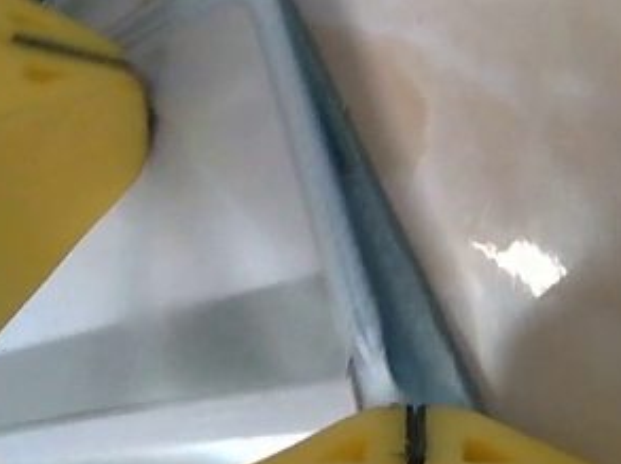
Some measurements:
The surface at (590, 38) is 0.0 inches above the floor.
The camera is 3.1 inches above the floor.
